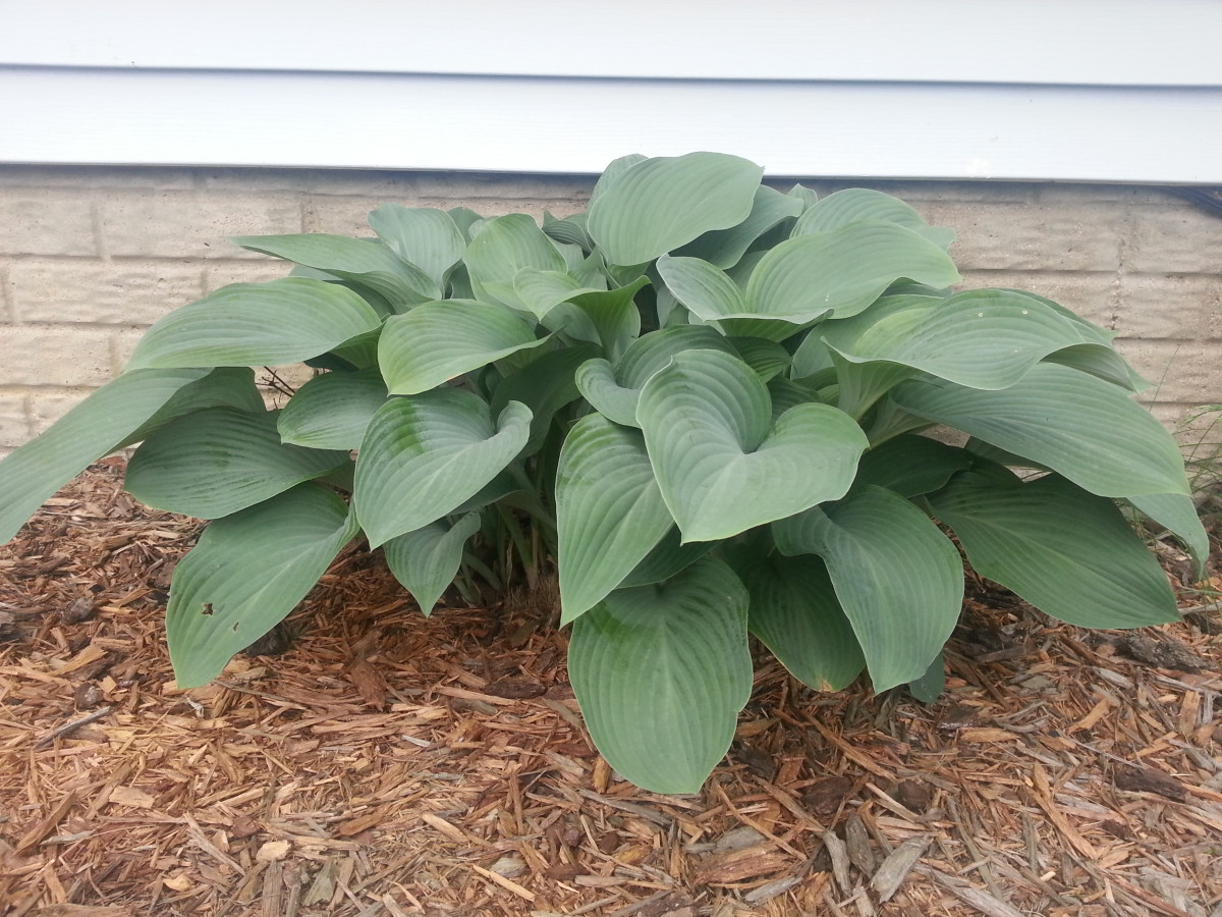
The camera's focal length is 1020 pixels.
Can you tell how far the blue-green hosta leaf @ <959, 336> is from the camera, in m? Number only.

1.1

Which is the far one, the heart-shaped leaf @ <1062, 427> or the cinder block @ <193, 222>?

cinder block

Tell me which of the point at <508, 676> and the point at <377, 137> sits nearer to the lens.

point at <508, 676>

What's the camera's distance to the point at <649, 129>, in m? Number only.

1.8

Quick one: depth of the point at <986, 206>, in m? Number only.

1.9

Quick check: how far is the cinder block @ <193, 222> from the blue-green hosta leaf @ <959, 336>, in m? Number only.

1.4

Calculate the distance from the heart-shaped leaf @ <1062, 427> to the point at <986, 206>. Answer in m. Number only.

0.8

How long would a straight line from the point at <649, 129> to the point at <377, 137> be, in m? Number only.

0.5

